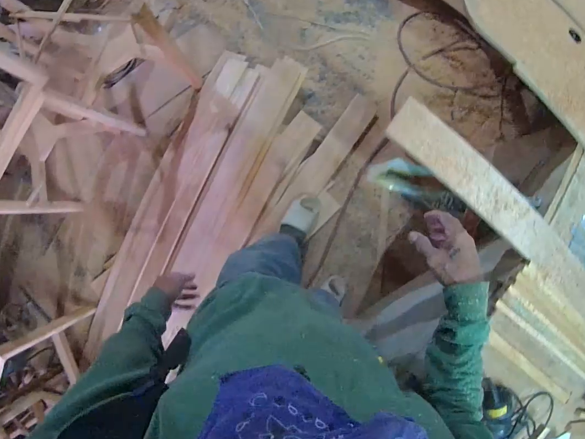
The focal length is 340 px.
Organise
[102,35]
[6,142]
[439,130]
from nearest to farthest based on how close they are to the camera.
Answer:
[439,130], [6,142], [102,35]

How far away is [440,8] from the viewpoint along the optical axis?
1.184m

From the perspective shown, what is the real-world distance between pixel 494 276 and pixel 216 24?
1.437 m

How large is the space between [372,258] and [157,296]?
94.2 centimetres

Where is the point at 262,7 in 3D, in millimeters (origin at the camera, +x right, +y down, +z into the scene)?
(-128, -934, 1285)

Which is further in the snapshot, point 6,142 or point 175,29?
point 175,29

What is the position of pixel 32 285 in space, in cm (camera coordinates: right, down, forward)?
(-126.1, 37.7, 129.1)

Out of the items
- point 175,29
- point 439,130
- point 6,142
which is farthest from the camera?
point 175,29

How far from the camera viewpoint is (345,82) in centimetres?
128.9

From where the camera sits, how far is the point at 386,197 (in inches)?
52.13

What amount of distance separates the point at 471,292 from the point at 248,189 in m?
0.975

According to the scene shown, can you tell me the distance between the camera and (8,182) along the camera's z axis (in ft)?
4.396

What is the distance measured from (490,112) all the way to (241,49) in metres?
1.121

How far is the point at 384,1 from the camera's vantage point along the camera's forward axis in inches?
49.63

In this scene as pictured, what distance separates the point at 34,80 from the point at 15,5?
0.636m

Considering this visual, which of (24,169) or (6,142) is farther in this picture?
(24,169)

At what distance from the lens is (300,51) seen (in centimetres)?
128.4

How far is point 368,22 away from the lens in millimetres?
1283

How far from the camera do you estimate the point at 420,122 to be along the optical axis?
1.792 feet

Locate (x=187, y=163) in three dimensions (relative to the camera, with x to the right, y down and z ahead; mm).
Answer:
(-411, -213, 1275)

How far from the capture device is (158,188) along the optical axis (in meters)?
1.304

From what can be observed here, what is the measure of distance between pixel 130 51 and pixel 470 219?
1259mm
